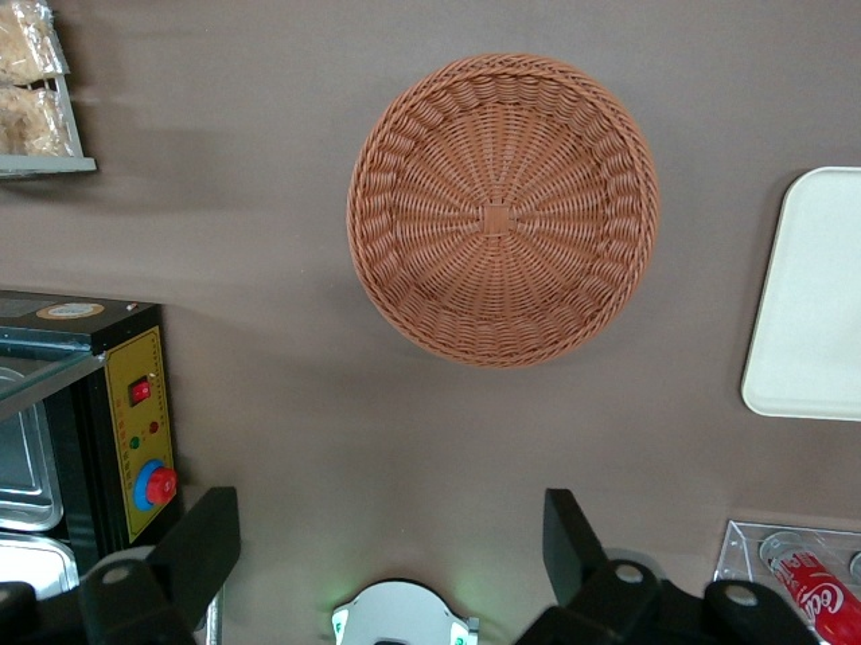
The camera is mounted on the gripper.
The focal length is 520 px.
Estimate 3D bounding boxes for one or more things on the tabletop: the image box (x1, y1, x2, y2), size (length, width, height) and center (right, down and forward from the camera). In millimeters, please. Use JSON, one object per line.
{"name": "round wicker basket", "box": [347, 55, 658, 367], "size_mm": [283, 278, 58], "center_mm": [66, -101, 518]}

